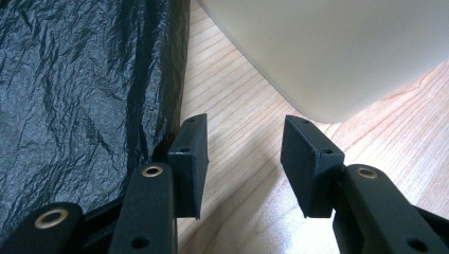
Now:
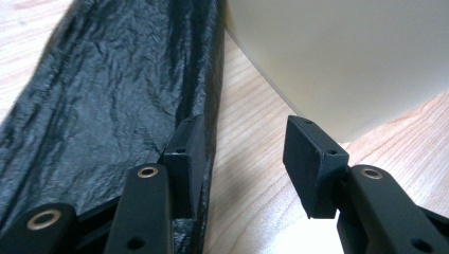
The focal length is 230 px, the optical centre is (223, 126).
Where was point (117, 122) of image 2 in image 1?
[53, 111]
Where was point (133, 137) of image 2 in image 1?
[74, 129]
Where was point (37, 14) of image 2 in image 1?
out of view
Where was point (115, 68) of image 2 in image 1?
[49, 44]
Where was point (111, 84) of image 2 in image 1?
[45, 64]
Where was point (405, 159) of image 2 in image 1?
[402, 140]
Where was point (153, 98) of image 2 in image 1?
[98, 81]
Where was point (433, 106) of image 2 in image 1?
[433, 78]
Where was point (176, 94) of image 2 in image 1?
[128, 74]
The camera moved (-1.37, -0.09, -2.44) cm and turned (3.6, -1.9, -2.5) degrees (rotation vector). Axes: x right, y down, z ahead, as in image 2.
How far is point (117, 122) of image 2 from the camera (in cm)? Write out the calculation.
Same point in image 1: (53, 111)
Lens distortion: small
Corrected for the turn = (53, 111) rotated by (-3.6, 1.9, 2.5) degrees = (65, 119)
Parallax in x = 65 - 117 = -52 px
Pixels from centre = 65 - 223 = -158 px
Depth = (focal length * move right - pixels from centre * move ahead) / parallax = (230 * (-1.37) - (-158) * (-2.44)) / (-52) = (-315.1 - 385.52) / (-52) = -700.62 / (-52) = 13.5 cm
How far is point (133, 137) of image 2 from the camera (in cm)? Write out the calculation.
Same point in image 1: (74, 129)
Lens distortion: small
Corrected for the turn = (74, 129) rotated by (-3.6, 1.9, 2.5) degrees = (84, 137)
Parallax in x = 84 - 133 = -49 px
Pixels from centre = 84 - 223 = -139 px
Depth = (focal length * move right - pixels from centre * move ahead) / parallax = (230 * (-1.37) - (-139) * (-2.44)) / (-49) = (-315.1 - 339.16) / (-49) = -654.26 / (-49) = 13.4 cm
